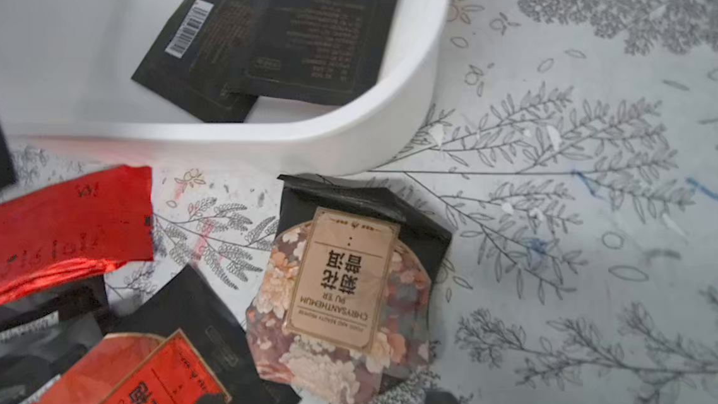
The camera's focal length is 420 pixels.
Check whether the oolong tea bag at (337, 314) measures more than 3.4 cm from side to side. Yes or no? Yes.
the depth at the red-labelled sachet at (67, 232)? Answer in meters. 0.203 m.
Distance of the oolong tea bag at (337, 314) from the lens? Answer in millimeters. 166 mm.
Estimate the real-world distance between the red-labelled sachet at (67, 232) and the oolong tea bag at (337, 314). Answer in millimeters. 136 mm.
